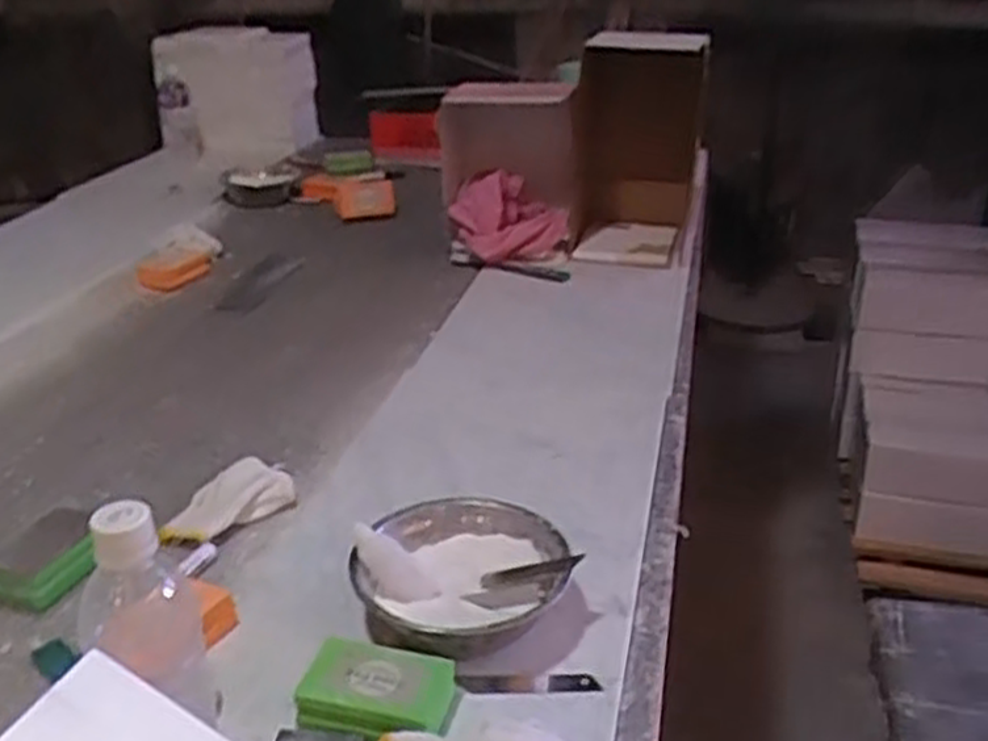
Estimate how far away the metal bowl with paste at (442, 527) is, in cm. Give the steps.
Edges: (348, 578), (570, 578)
Physical size ≈ 16.9 cm
Apparent size = 570 - 348 = 222 px
Focal length ≈ 980 px
Depth = focal length × physical size / apparent size = 980 × 16.9 / 222 = 74.6 cm
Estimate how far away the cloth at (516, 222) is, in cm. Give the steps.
Edges: (447, 216), (569, 216)
Physical size ≈ 18.0 cm
Apparent size = 569 - 447 = 122 px
Depth = focal length × physical size / apparent size = 980 × 18.0 / 122 = 144.6 cm
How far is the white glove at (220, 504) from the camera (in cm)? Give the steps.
Edges: (159, 536), (292, 476)
Physical size ≈ 13.2 cm
Apparent size = √((292 - 159)² + (536 - 476)²) = 146 px
Depth = focal length × physical size / apparent size = 980 × 13.2 / 146 = 88.6 cm
